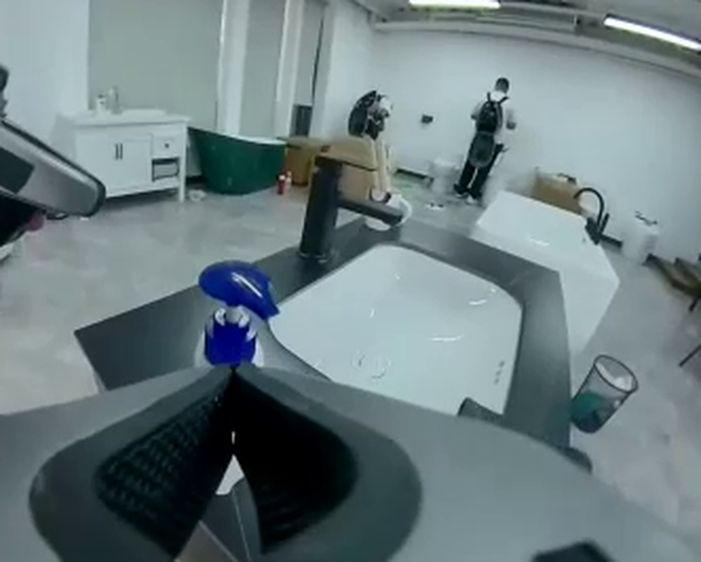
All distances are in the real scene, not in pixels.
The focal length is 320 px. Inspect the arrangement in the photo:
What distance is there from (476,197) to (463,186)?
0.233 metres

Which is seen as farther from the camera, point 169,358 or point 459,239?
point 459,239

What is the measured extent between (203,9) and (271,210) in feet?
7.457

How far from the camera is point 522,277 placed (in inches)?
27.51

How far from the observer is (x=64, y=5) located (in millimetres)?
1146

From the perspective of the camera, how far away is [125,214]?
201.6cm

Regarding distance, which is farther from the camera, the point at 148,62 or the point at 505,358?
the point at 148,62

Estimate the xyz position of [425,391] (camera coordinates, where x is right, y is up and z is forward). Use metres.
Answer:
(0.115, -0.166, 0.505)

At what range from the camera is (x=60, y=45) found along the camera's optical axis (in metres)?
1.283

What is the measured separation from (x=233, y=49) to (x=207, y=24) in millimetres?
396

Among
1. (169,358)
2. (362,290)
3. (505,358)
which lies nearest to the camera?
(169,358)

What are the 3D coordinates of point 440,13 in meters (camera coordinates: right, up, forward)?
(1.694, 3.911, 4.031)

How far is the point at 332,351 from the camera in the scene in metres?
0.549

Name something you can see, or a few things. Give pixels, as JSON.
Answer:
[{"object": "bottle", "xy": [233, 309]}]

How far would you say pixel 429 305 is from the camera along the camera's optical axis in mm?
670

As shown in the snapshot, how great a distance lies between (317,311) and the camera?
1.681 ft

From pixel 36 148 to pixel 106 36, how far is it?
3.046m

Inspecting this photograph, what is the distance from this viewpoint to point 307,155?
3.314 metres
